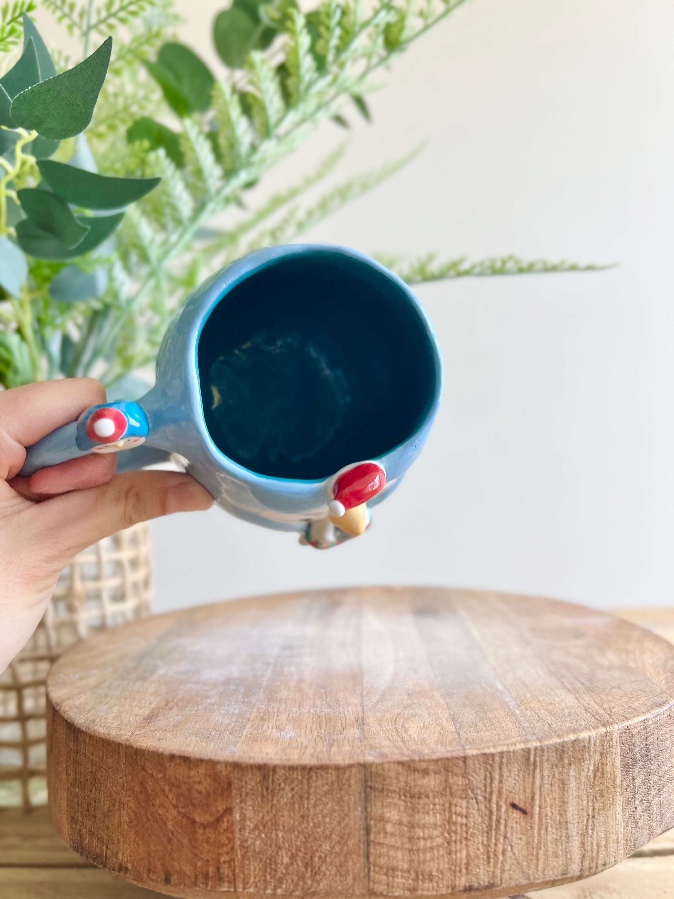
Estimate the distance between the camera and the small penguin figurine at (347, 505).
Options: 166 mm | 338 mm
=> 338 mm
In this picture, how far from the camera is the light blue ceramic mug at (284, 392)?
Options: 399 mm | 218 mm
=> 399 mm
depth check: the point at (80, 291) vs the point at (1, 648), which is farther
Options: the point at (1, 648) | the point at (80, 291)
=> the point at (80, 291)
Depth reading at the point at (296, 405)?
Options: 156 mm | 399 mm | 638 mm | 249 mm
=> 399 mm
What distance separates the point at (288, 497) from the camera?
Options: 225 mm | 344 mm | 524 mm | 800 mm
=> 344 mm
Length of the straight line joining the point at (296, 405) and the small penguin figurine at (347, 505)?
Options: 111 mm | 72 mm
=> 72 mm
